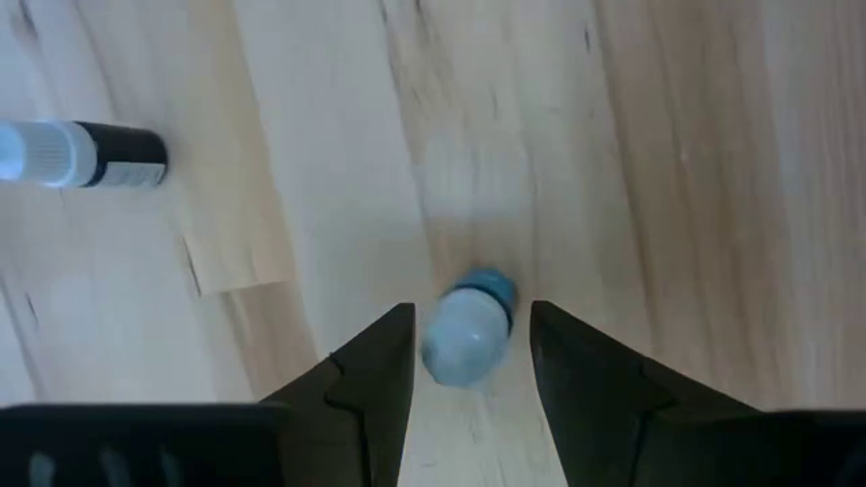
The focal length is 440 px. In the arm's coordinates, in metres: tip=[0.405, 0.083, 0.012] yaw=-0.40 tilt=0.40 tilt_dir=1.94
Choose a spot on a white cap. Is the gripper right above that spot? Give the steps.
White cap: pixel (466, 332)
Spot straight below the gripper: (477, 323)
Offset right in the picture ≈ 0.001 m
Offset up in the picture ≈ 0.003 m
Picture right, in the arm's axes = (cos(yaw), sin(yaw)) = (cos(-0.40), sin(-0.40)) = (0.921, -0.389)
Picture up, in the arm's axes = (-sin(yaw), cos(yaw)) = (0.389, 0.921)
Move = offset right · picture right + offset up · picture up = 0.001 · (0.921, -0.389) + 0.003 · (0.389, 0.921) = (0.002, 0.002) m
New position = tip + move = (0.405, 0.083) + (0.002, 0.002) = (0.407, 0.085) m
Distance to move = √(0.002² + 0.002²) = 0.003 m
Lined up (within 0.02 m)? 0.003 < 0.02, so yes
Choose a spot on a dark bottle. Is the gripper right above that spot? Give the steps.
Dark bottle: pixel (88, 153)
Spot straight below the gripper: (477, 323)
Offset right in the picture ≈ -0.105 m
Offset up in the picture ≈ 0.045 m
Picture right, in the arm's axes = (cos(yaw), sin(yaw)) = (cos(-0.40), sin(-0.40)) = (0.921, -0.389)
Picture up, in the arm's axes = (-sin(yaw), cos(yaw)) = (0.389, 0.921)
Move = offset right · picture right + offset up · picture up = -0.105 · (0.921, -0.389) + 0.045 · (0.389, 0.921) = (-0.079, 0.082) m
New position = tip + move = (0.405, 0.083) + (-0.079, 0.082) = (0.326, 0.165) m
Distance to move = √((-0.079)² + 0.082²) = 0.114 m
Lined up (within 0.02 m)? 0.114 ≥ 0.02, so no
